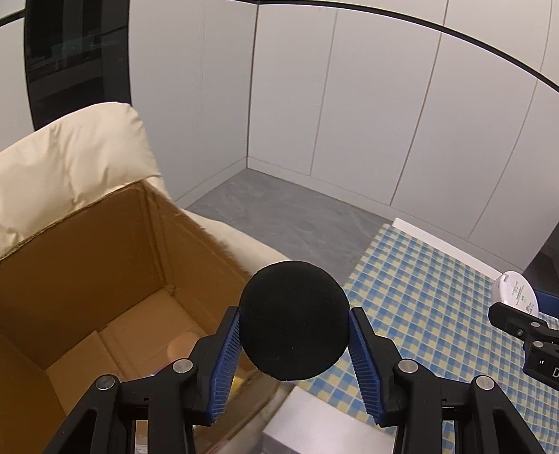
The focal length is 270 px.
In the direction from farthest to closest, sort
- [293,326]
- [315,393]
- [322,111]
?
[322,111] > [315,393] > [293,326]

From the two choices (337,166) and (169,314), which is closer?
(169,314)

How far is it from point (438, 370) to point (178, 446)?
41.7 centimetres

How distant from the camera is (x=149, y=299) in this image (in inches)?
16.46

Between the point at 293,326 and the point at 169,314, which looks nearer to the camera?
the point at 293,326

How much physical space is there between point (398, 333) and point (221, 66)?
1272 millimetres

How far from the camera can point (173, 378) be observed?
66 mm

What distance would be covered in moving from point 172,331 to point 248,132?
1.378m

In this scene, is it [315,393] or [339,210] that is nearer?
[315,393]

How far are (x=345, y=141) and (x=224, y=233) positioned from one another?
1.067m

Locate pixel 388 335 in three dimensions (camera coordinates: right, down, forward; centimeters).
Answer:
(16.7, 16.5, 36.7)

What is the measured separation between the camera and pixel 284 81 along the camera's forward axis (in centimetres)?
125.8

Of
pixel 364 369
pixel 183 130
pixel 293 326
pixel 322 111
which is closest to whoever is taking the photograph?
pixel 364 369

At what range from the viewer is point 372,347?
0.079m

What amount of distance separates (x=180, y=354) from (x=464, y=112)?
4.225ft

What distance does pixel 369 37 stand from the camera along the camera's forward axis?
932 millimetres

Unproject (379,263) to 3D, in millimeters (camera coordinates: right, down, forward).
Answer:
(189, 68, 485)

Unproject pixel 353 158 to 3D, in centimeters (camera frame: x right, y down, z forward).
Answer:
(37.3, -35.5, 131.1)

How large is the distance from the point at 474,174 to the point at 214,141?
1288 millimetres

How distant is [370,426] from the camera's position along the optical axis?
25.8 cm

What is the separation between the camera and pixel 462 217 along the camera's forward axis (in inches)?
45.10

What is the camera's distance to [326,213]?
4.536 ft

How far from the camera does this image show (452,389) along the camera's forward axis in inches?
2.27
